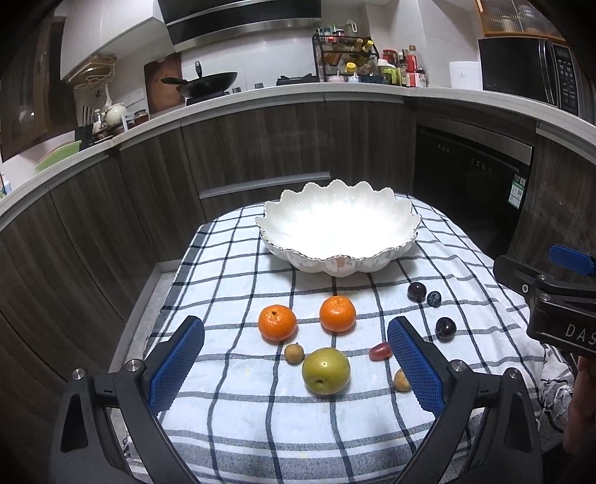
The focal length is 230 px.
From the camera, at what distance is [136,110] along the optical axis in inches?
40.82

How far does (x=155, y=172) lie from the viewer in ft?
2.792

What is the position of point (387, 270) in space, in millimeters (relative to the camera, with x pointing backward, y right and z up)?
(-347, 148, -28)

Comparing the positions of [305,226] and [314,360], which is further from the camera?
[305,226]

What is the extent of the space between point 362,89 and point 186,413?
3.444ft

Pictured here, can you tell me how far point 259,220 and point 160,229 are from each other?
887 mm

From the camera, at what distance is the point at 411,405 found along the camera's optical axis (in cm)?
17.3

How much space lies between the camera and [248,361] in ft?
0.799

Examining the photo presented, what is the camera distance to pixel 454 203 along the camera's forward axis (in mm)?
678

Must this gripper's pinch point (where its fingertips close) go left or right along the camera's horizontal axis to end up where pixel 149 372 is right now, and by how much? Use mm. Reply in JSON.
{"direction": "left", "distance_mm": 52}

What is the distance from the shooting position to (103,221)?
0.707 meters

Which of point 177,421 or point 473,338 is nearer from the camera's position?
point 177,421

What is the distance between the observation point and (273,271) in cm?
37.7

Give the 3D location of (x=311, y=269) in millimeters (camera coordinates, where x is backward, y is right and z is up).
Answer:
(-320, 23, -22)

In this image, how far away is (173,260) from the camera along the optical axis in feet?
3.745

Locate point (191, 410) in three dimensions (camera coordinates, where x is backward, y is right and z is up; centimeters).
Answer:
(-19.0, -11.4, -17.3)

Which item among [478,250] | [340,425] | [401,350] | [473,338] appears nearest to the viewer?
[401,350]

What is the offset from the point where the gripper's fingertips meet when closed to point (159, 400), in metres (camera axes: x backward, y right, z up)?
(0.071, -0.049, -0.019)

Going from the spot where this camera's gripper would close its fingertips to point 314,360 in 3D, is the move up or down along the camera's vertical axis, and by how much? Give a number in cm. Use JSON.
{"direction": "down", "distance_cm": 6.4}

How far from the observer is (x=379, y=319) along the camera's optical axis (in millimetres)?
274

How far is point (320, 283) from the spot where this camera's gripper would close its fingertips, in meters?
0.218

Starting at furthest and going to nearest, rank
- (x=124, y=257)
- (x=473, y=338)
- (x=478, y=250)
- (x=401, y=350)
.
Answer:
(x=124, y=257) > (x=478, y=250) > (x=473, y=338) > (x=401, y=350)

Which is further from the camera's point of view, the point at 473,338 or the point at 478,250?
the point at 478,250

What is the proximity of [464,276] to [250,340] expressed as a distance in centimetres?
33.9

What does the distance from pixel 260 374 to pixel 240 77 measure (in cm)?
150.2

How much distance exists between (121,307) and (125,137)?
2.471 ft

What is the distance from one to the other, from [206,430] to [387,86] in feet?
3.647
